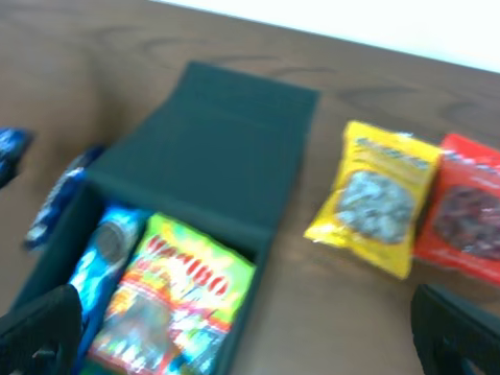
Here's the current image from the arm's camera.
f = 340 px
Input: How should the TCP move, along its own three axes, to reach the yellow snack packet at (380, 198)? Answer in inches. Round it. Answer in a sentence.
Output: The TCP reaches the yellow snack packet at (380, 198) after a tool-frame translation of 6 in to the right, 4 in down and 10 in forward.
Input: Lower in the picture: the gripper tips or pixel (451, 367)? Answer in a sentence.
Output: In the picture, pixel (451, 367) appears lower than the gripper tips.
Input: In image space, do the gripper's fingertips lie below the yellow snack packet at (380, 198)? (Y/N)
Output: Y.
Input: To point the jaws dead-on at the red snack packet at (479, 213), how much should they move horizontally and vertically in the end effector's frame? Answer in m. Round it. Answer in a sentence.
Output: To center the red snack packet at (479, 213) on the tool axis, the gripper moves 0.25 m to the right and 0.10 m down.
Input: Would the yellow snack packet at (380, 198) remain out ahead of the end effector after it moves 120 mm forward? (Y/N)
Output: Y
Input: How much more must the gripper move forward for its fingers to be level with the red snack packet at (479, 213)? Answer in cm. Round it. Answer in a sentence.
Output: The gripper's remaining advance to be level with the red snack packet at (479, 213) is 24 cm.
